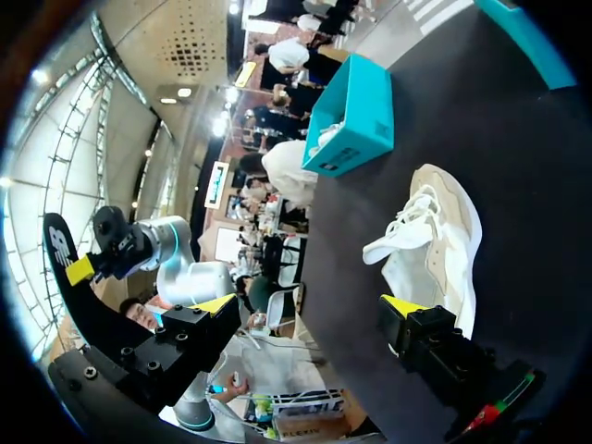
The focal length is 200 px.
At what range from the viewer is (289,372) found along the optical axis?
0.788m

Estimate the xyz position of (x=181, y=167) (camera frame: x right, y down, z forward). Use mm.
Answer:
(-4058, -1902, 5051)

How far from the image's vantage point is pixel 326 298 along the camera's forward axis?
65.2 cm

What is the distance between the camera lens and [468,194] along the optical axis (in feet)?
0.728

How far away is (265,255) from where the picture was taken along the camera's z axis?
1459 millimetres

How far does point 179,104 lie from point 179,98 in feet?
0.705

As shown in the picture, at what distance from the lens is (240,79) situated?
4.249 m

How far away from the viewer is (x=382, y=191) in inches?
17.71

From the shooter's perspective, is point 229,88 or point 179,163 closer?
point 229,88

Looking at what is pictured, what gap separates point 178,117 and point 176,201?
2.706 metres

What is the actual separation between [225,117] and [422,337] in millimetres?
6469

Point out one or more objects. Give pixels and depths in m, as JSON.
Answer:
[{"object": "shoe", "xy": [434, 248], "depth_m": 0.180}]

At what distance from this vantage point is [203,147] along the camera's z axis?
5094mm

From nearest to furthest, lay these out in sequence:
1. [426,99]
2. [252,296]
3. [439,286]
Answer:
[439,286]
[426,99]
[252,296]

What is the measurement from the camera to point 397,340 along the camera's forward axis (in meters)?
0.079

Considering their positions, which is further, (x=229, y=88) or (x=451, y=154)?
(x=229, y=88)

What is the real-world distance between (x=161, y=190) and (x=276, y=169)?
568.2 centimetres

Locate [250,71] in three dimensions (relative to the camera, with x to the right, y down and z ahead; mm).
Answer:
(-1722, -4569, 4166)
